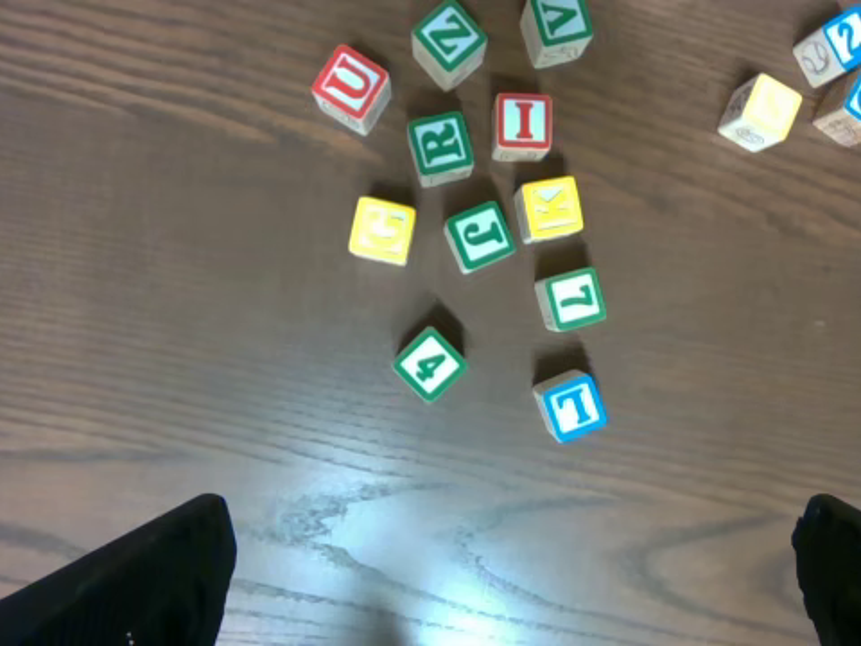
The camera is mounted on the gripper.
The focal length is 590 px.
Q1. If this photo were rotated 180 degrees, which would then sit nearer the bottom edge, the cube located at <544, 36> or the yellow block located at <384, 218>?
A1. the cube

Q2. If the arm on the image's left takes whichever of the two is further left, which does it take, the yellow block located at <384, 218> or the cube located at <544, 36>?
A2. the yellow block

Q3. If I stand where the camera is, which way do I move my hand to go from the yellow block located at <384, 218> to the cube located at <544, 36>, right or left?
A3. right

